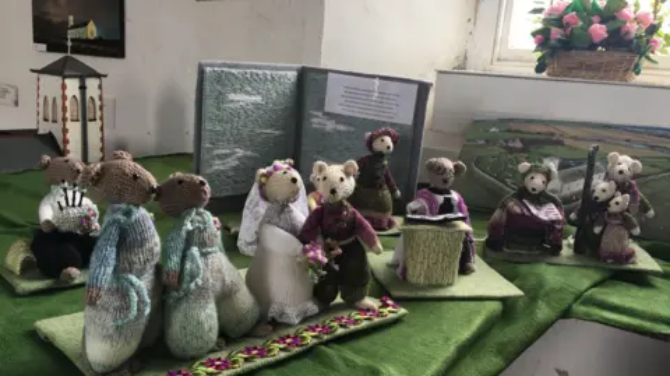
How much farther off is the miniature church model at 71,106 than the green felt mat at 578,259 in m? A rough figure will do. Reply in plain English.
The gap is 0.3 meters.
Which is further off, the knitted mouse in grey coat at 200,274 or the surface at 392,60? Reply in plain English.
The surface at 392,60.
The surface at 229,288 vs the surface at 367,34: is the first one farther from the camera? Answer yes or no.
No.
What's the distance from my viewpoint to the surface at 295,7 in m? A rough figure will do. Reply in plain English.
About 1.7 meters.
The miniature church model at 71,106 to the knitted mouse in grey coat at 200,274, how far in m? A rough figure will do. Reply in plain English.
The distance is about 0.8 meters.
